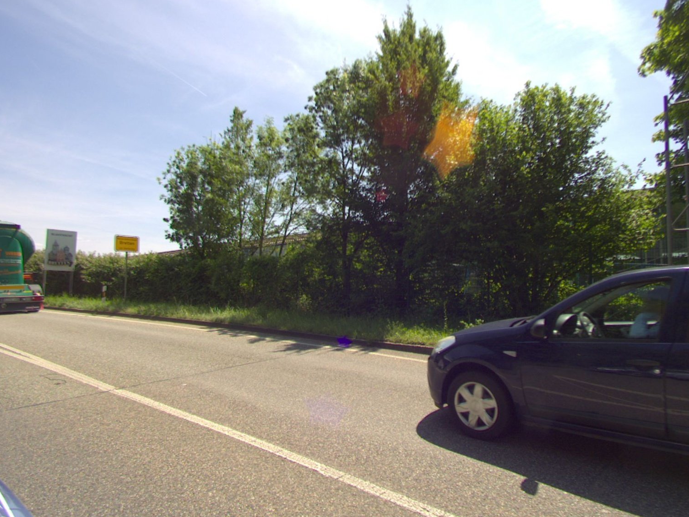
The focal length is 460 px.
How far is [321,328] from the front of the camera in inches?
431

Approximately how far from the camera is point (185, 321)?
1443 centimetres

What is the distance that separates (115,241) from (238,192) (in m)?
5.42

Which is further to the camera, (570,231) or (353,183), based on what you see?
(353,183)

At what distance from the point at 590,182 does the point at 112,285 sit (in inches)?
905

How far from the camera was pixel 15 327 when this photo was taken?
1537 centimetres

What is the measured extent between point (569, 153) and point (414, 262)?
17.4 ft

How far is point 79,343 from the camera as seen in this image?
1059cm

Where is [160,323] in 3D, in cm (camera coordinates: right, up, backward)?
(-598, -206, -1507)

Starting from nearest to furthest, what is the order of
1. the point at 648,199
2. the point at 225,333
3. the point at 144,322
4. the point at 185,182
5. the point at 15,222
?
the point at 648,199 → the point at 225,333 → the point at 144,322 → the point at 15,222 → the point at 185,182

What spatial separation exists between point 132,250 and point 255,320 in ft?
32.4

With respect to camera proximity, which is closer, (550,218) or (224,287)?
(550,218)

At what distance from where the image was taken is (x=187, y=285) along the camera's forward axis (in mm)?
20626

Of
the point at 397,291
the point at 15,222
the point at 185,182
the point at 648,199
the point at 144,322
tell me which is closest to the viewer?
the point at 648,199

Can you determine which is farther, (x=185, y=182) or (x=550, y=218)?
(x=185, y=182)

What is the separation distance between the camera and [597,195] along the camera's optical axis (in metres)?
10.7

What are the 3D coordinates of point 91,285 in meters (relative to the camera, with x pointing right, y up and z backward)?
(-13.53, -1.44, -24.85)

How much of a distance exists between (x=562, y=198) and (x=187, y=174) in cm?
1631

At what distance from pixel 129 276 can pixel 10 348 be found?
46.2 ft

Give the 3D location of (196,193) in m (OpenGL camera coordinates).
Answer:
(-7.37, 3.15, -23.00)

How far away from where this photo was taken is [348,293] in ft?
50.2

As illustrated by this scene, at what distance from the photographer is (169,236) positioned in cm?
2289

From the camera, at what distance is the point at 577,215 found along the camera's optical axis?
35.0 feet
